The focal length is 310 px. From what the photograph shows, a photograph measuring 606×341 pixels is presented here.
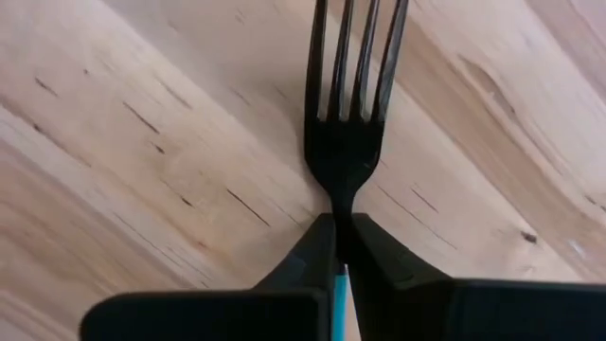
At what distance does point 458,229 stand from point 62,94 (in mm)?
111

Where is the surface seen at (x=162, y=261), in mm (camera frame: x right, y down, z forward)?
(-42, 26, 88)

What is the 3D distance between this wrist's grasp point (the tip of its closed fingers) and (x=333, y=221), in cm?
2.0

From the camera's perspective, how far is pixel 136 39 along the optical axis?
69mm

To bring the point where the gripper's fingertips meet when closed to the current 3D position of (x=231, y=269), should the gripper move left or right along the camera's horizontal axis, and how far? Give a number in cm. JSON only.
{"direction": "left", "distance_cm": 3.3}

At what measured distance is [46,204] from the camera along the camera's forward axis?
8.2 cm

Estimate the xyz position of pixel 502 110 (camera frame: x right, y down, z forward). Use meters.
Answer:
(0.051, -0.016, 0.079)

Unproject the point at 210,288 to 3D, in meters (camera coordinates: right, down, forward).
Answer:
(-0.030, 0.035, 0.092)

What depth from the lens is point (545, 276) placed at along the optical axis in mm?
96

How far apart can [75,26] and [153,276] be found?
0.067m

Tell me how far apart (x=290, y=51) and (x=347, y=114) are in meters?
0.022

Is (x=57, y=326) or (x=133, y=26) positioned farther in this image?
(x=57, y=326)

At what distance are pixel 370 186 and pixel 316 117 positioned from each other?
25 millimetres

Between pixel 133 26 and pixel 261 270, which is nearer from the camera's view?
pixel 133 26

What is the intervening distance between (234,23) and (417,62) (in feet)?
0.150

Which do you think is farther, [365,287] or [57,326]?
[57,326]

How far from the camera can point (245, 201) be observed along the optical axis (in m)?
0.082

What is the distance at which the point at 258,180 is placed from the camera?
0.081 metres

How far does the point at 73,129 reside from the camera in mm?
76

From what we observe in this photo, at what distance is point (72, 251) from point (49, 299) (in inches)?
0.78

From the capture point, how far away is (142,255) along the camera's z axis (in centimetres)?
8.7

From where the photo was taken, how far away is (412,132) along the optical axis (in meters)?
0.082

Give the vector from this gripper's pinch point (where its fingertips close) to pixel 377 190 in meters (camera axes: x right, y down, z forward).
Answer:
(0.009, -0.013, -0.021)

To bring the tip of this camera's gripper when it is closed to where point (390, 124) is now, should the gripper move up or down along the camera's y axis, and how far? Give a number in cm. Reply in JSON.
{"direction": "up", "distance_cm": 3.1}

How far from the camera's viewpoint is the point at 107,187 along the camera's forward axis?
8.1 cm
